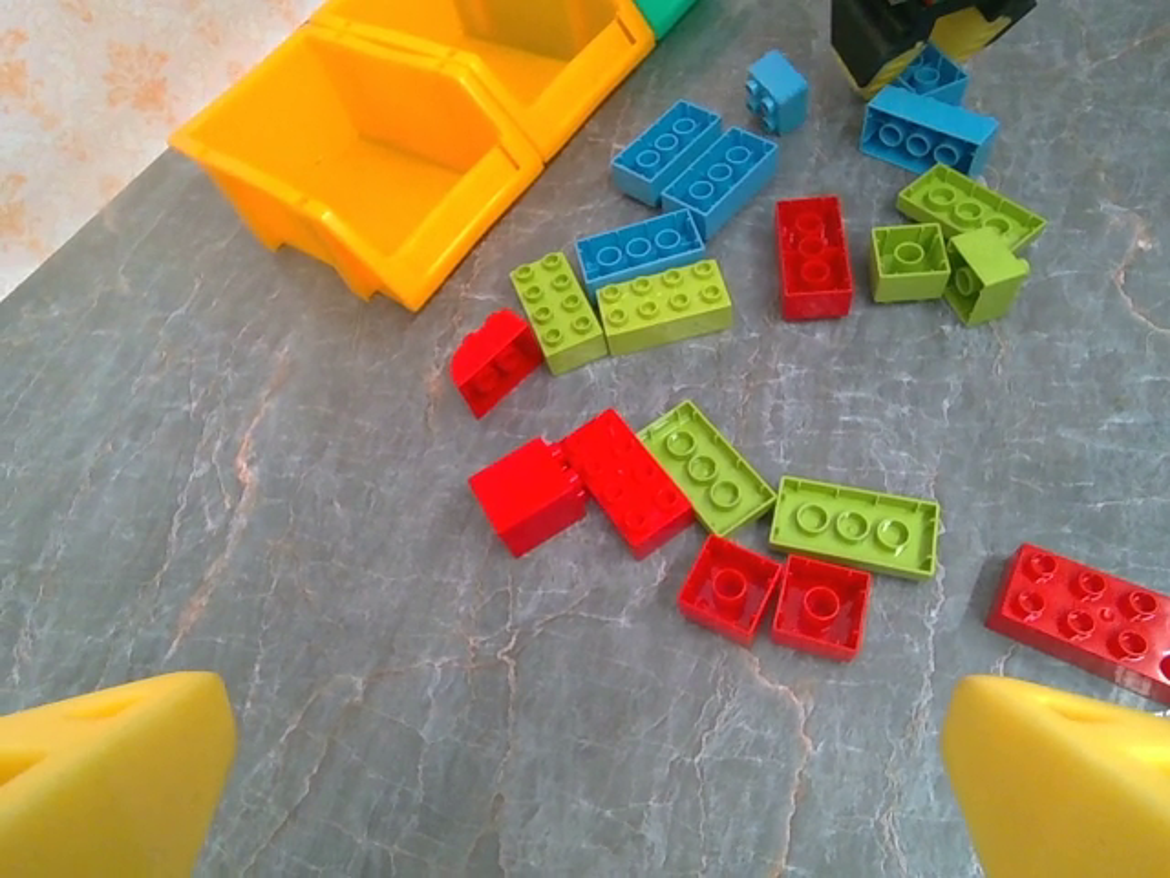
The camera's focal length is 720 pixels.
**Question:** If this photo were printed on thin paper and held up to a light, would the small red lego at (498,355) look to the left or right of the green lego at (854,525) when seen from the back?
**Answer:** Right

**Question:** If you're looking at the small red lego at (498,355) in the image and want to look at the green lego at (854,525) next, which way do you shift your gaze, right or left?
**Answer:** Right

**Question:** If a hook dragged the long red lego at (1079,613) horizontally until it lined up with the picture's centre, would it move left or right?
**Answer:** Left

